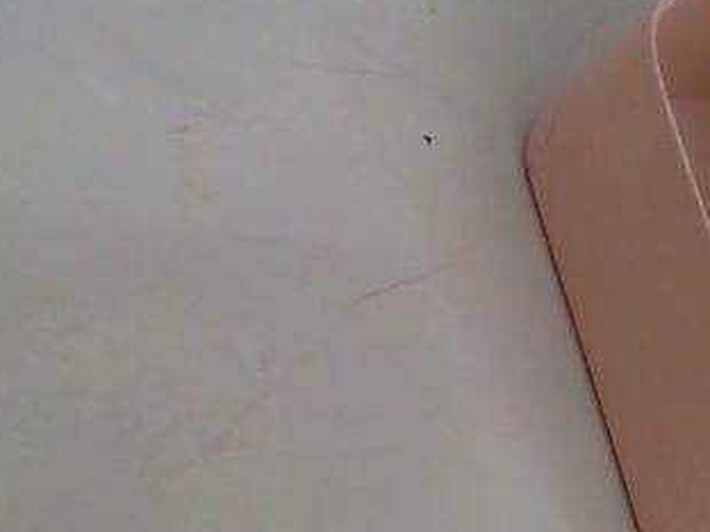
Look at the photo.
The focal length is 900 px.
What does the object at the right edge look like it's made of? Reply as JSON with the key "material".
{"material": "plastic"}
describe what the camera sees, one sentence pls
A pale, marble-look surface with faint brownish veins and a small dark speck, with part of a pinkish-orange bin or tray at the right edge.
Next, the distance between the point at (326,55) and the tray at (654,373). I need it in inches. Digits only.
3.5
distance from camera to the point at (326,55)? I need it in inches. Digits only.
7.3
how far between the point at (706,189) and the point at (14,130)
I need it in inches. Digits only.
6.5
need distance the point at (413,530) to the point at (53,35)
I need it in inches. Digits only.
4.3
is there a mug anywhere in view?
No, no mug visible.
